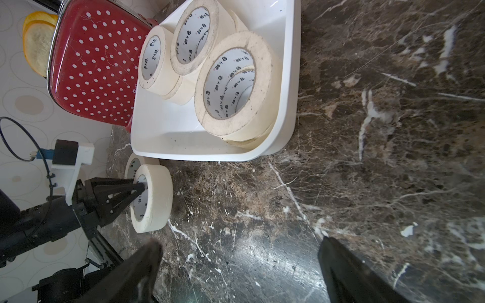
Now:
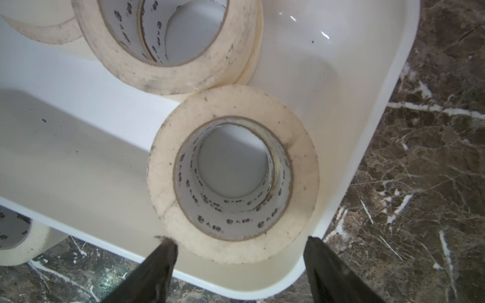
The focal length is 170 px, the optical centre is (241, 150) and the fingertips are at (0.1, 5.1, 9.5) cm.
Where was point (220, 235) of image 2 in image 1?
[228, 117]
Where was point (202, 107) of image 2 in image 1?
[208, 61]
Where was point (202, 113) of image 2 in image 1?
[209, 64]
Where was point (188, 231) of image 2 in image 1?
[213, 123]
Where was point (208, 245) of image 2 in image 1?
[223, 125]
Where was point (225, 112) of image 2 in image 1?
[217, 56]
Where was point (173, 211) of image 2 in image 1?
[205, 116]
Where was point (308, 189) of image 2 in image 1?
[264, 57]
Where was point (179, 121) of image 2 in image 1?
[202, 74]
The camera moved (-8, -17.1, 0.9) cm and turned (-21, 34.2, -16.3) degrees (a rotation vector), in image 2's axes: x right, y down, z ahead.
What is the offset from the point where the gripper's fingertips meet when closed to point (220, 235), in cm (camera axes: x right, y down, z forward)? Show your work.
Same point in image 1: (228, 117)
Lens distortion: small
With the camera's turn undone = (228, 117) rotated by (21, -34.2, 16.3) degrees = (119, -2)
Shift in y = -2 - 235 = -237 px
Pixels from centre = -2 - 150 = -152 px
Depth = (focal length * move down - pixels from centre * move ahead) / shift = (170 * (-17.1) - (-152) * 0.9) / (-237) = (-2907 - (-136.8)) / (-237) = -2770.2 / (-237) = 11.7 cm
Right of the camera ~ -1.4 cm
Down from the camera ~ 5.5 cm
From the fingertips = (right, down, depth) - fingertips = (-1.4, 5.5, 11.7) - (0.1, 5.1, 9.5) = (-1.5, 0.4, 2.2) cm
Between the fingers? no
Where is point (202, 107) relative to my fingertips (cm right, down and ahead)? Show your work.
Same point in image 1: (208, 61)
Lens distortion: small
With the camera's turn undone = (208, 61) rotated by (21, -34.2, 16.3) degrees = (92, -149)
Shift in y = -149 - 107 = -256 px
Pixels from centre = -149 - 150 = -299 px
Depth = (focal length * move down - pixels from centre * move ahead) / shift = (170 * (-17.1) - (-299) * 0.9) / (-256) = (-2907 - (-269.1)) / (-256) = -2637.9 / (-256) = 10.3 cm
Right of the camera ~ -2.4 cm
Down from the camera ~ -2.4 cm
From the fingertips = (right, down, depth) - fingertips = (-2.4, -2.4, 10.3) - (0.1, 5.1, 9.5) = (-2.5, -7.5, 0.8) cm
Between the fingers? no
